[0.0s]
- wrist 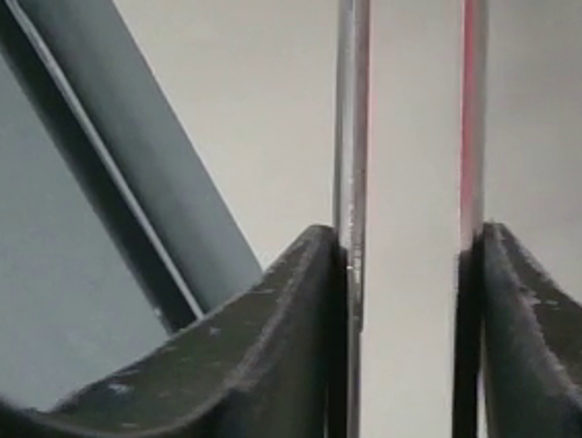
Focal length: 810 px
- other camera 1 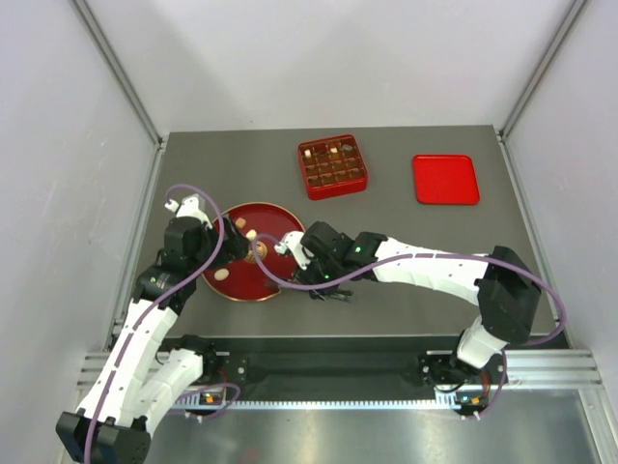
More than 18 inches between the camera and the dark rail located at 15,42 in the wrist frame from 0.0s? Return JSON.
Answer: {"value": false}
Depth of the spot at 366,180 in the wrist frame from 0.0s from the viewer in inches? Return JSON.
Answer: {"value_in": 9.4}
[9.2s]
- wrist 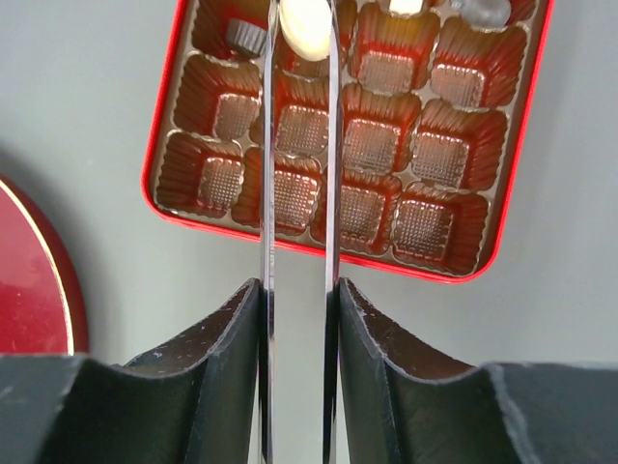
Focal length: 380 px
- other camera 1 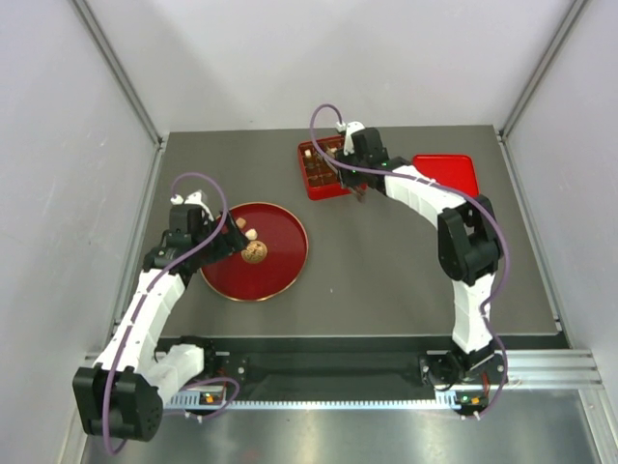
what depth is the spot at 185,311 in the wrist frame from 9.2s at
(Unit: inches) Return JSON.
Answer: {"value_in": 10.0}
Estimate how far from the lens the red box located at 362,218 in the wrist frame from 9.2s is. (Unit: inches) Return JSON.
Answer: {"value_in": 9.3}
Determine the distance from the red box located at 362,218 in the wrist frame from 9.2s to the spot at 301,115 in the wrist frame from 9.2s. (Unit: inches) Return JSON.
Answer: {"value_in": 3.0}
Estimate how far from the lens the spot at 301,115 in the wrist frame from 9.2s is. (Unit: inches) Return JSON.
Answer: {"value_in": 9.5}
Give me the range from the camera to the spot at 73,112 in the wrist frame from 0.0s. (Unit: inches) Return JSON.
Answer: {"value_in": 10.7}
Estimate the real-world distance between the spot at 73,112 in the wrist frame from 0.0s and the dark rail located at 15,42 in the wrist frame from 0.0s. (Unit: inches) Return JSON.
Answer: {"value_in": 1.1}
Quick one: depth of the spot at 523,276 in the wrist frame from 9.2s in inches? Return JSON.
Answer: {"value_in": 9.1}
